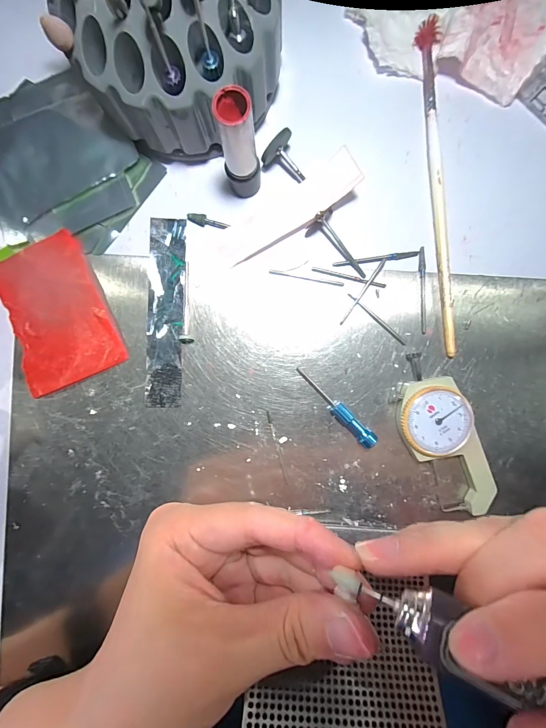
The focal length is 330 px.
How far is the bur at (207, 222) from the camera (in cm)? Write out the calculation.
Opposite edges: (186, 214), (226, 228)
Physical span parallel to the image plane: about 2.4 cm
Span in pixels = sqrt((226 - 186)^2 + (228 - 214)^2) = 42 px
Depth = focal length * physical span / span in pixels = 330 * 2.4 / 42 = 18.9 cm
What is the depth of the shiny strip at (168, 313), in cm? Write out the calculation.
Opposite edges: (168, 218), (164, 408)
Physical span parallel to the image plane: about 11.2 cm
Span in pixels = sqrt((168 - 164)^2 + (408 - 218)^2) = 190 px
Depth = focal length * physical span / span in pixels = 330 * 11.2 / 190 = 19.5 cm
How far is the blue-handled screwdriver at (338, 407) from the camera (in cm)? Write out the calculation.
Opposite edges: (296, 368), (374, 446)
Physical span parallel to the image plane: about 6.3 cm
Span in pixels = sqrt((374 - 296)^2 + (446 - 368)^2) = 110 px
Depth = focal length * physical span / span in pixels = 330 * 6.3 / 110 = 18.9 cm
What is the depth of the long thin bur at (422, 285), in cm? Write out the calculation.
Opposite edges: (422, 246), (422, 334)
Physical span parallel to the image plane: about 5.0 cm
Span in pixels = 334 - 246 = 88 px
Depth = focal length * physical span / span in pixels = 330 * 5.0 / 88 = 18.8 cm
